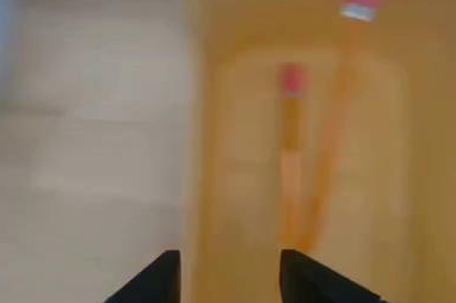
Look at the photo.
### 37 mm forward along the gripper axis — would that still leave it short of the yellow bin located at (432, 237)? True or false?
True

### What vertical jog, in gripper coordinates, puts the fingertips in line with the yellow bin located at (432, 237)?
Move 3.6 cm down.

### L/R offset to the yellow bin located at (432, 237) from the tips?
Around 11.4 cm to the right.

